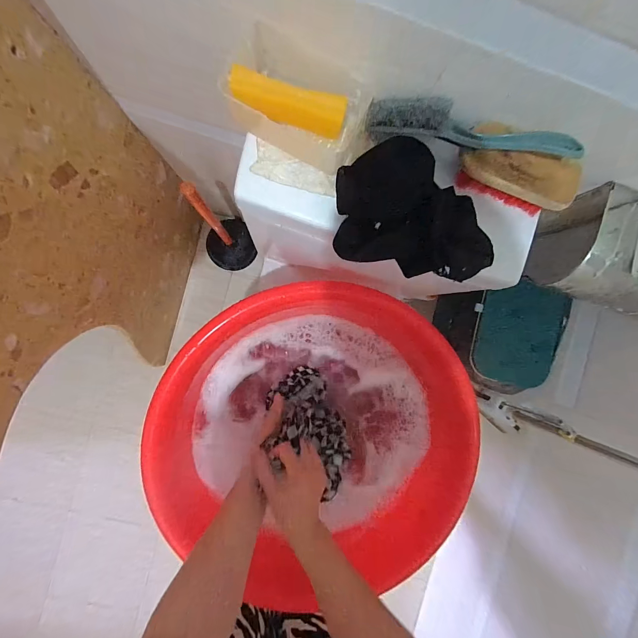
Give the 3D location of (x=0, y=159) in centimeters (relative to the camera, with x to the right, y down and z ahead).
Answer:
(-34.6, -17.3, 33.9)

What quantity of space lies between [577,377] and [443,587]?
0.997 meters

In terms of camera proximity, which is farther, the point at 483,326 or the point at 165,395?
the point at 483,326

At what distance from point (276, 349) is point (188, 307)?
58.6cm

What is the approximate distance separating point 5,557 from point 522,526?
69.15 inches

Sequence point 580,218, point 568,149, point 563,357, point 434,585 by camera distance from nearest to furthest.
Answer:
point 568,149 < point 580,218 < point 563,357 < point 434,585

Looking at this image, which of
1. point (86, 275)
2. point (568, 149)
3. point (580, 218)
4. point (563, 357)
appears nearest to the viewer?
point (568, 149)

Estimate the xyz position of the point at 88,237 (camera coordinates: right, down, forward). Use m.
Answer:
(-0.371, -0.131, 0.503)

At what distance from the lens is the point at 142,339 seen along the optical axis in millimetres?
793

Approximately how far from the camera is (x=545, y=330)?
0.611 meters

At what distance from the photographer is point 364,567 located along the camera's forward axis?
0.586 metres

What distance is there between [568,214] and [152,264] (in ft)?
2.637

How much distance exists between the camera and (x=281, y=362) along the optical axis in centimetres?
59.3

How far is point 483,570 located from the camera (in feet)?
3.189

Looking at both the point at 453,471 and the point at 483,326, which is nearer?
the point at 453,471

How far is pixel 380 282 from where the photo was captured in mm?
729

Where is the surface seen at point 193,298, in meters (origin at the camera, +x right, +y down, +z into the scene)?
(-0.418, -0.070, 1.045)

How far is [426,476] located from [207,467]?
1.333 ft

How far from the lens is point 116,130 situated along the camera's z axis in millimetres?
505

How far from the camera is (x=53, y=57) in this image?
0.367 m

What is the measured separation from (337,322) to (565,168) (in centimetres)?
39.5

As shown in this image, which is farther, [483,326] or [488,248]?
[483,326]

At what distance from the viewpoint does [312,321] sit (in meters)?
0.602
